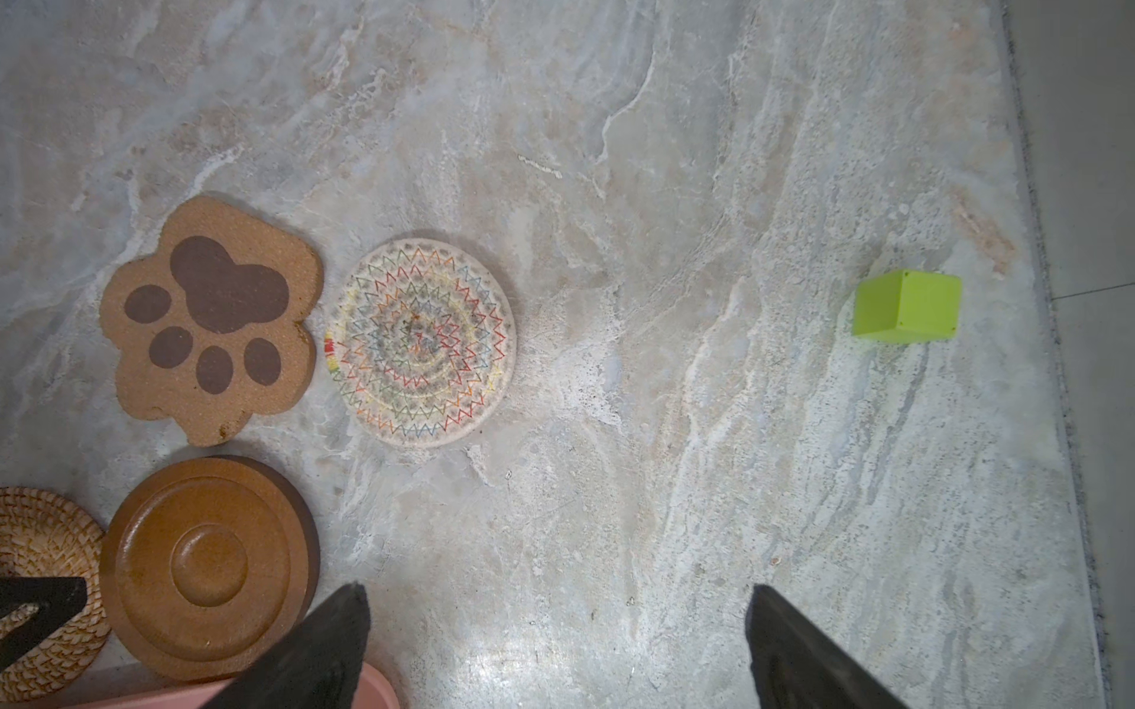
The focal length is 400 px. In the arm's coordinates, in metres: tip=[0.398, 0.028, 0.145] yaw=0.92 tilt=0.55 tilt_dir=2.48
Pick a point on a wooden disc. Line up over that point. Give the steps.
Wooden disc: pixel (210, 547)
Where the gripper would land: (551, 492)
Gap right in the image ≈ -0.190 m
Gap up in the image ≈ -0.030 m
Image right, in the arm's axes = (cos(yaw), sin(yaw)) = (cos(0.92), sin(0.92)) = (0.606, 0.796)
Image up, in the arm's axes = (-sin(yaw), cos(yaw)) = (-0.796, 0.606)
Move = gap right × image right + gap up × image up = -0.190 × (0.606, 0.796) + (-0.030) × (-0.796, 0.606) = (-0.091, -0.169) m
New position = tip + move = (0.398, 0.028) + (-0.091, -0.169) = (0.307, -0.141) m
Distance to move = √((-0.091)² + (-0.169)²) = 0.192 m
Lined up already (within 0.02 m)? 0.192 ≥ 0.02, so no
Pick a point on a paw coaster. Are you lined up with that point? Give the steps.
Paw coaster: pixel (203, 311)
Where the gripper would land: (551, 492)
Gap right in the image ≈ -0.198 m
Gap up in the image ≈ 0.093 m
Image right, in the arm's axes = (cos(yaw), sin(yaw)) = (cos(0.92), sin(0.92)) = (0.606, 0.796)
Image up, in the arm's axes = (-sin(yaw), cos(yaw)) = (-0.796, 0.606)
Move = gap right × image right + gap up × image up = -0.198 × (0.606, 0.796) + 0.093 × (-0.796, 0.606) = (-0.194, -0.101) m
New position = tip + move = (0.398, 0.028) + (-0.194, -0.101) = (0.204, -0.073) m
Distance to move = √((-0.194)² + (-0.101)²) = 0.219 m
Lined up (within 0.02 m)? 0.219 ≥ 0.02, so no
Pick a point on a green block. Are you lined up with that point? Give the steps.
Green block: pixel (908, 303)
Where the gripper would land: (551, 492)
Gap right in the image ≈ 0.181 m
Gap up in the image ≈ 0.096 m
Image right, in the arm's axes = (cos(yaw), sin(yaw)) = (cos(0.92), sin(0.92)) = (0.606, 0.796)
Image up, in the arm's axes = (-sin(yaw), cos(yaw)) = (-0.796, 0.606)
Move = gap right × image right + gap up × image up = 0.181 × (0.606, 0.796) + 0.096 × (-0.796, 0.606) = (0.033, 0.202) m
New position = tip + move = (0.398, 0.028) + (0.033, 0.202) = (0.431, 0.230) m
Distance to move = √(0.033² + 0.202²) = 0.205 m
Lined up (within 0.02 m)? 0.205 ≥ 0.02, so no
